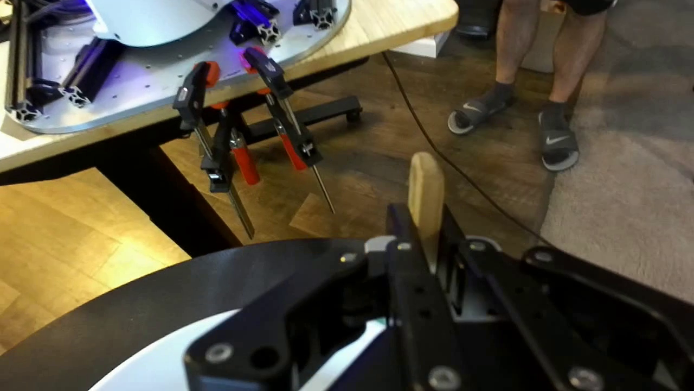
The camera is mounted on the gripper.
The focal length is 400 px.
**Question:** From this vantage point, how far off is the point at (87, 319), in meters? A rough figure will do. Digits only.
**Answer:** 0.45

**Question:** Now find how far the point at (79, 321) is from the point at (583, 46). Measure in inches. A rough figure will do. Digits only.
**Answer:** 57

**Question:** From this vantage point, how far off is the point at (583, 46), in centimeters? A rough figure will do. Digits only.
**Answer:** 126

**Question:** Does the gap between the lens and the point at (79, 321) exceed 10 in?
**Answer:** Yes.

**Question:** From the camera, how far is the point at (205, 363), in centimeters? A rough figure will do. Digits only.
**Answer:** 8

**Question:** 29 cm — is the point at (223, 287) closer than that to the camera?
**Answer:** No.

